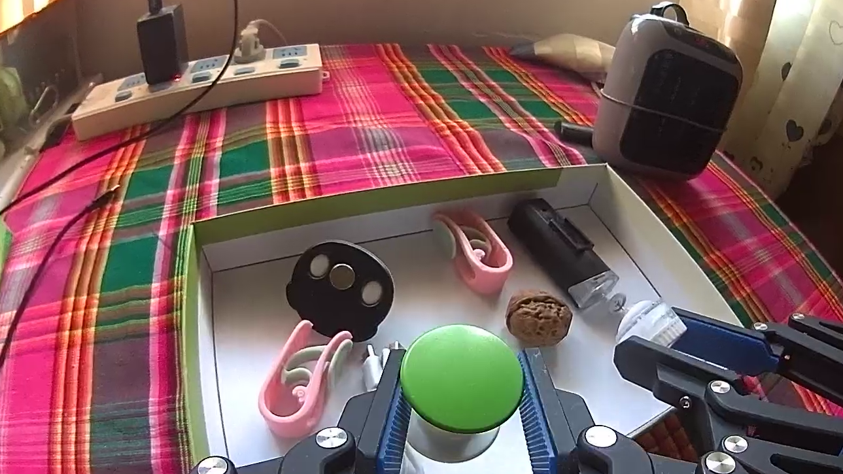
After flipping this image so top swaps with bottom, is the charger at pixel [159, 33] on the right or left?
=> Left.
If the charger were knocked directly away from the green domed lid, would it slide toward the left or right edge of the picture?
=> Left.
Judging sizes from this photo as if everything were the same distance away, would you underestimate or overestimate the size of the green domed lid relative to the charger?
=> Overestimate.
